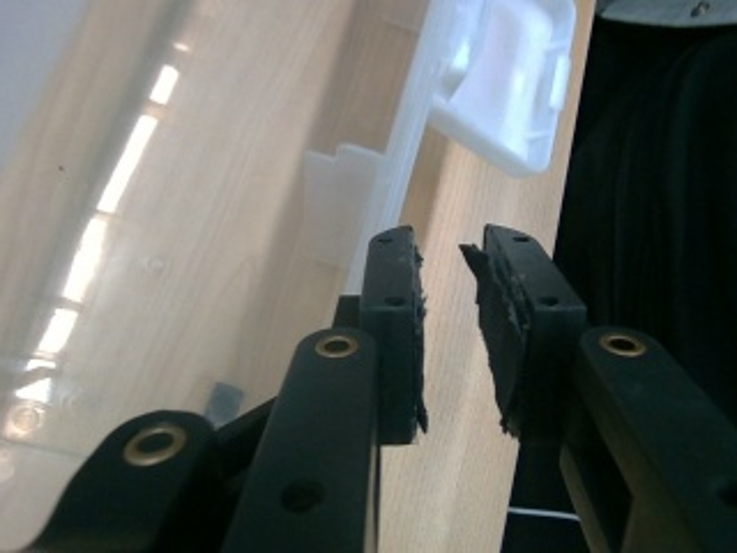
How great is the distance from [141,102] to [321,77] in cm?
7.5

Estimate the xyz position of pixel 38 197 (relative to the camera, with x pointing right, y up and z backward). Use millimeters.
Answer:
(-124, 30, -199)

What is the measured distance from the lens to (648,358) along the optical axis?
0.226 feet

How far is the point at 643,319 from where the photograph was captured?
22.1cm

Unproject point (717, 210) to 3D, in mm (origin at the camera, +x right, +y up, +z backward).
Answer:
(154, 29, -207)

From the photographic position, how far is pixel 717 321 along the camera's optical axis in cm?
19.3

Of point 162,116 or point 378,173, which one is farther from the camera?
point 162,116

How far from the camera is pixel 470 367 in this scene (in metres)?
0.20

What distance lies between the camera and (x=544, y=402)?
83 millimetres

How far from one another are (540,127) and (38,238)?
18.4 centimetres

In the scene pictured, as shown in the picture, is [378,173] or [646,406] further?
[378,173]

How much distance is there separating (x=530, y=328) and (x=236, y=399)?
13.9 cm

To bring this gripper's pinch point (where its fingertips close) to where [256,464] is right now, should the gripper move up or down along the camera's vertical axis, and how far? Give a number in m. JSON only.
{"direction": "down", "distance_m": 0.019}

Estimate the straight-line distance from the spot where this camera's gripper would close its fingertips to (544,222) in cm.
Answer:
13.2

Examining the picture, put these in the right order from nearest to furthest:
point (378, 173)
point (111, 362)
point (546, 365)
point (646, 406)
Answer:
1. point (646, 406)
2. point (546, 365)
3. point (378, 173)
4. point (111, 362)

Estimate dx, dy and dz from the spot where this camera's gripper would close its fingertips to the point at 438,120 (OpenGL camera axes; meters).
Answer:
(0.000, 0.045, -0.026)

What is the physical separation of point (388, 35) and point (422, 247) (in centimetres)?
10.4

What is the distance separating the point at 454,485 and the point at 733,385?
11.7cm

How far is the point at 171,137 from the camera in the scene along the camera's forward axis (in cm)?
21.1

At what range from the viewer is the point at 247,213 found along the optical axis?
0.21 m

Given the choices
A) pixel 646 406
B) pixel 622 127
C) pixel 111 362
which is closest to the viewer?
pixel 646 406

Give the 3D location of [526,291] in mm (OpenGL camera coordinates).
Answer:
(27, -3, -84)

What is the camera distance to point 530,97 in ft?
0.52

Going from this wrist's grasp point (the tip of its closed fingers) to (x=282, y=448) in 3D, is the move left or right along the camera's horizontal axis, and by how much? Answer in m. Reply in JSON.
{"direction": "left", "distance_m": 0.030}

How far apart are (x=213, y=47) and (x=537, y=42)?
0.14 m

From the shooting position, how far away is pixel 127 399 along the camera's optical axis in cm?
18.6

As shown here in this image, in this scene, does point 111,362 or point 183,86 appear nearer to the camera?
point 111,362
